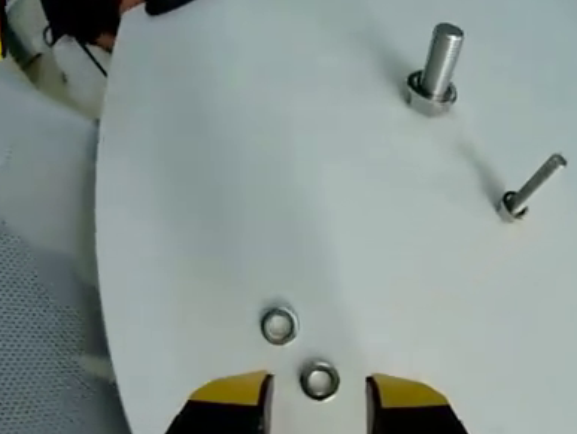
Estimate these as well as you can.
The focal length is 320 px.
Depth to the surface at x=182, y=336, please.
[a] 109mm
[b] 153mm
b

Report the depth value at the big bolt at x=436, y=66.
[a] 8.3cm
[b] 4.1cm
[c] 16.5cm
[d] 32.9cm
c

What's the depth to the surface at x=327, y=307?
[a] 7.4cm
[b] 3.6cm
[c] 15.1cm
c

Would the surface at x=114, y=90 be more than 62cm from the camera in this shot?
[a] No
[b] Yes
a

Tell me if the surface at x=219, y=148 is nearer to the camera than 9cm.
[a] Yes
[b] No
b

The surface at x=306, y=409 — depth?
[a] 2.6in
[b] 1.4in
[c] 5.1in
c

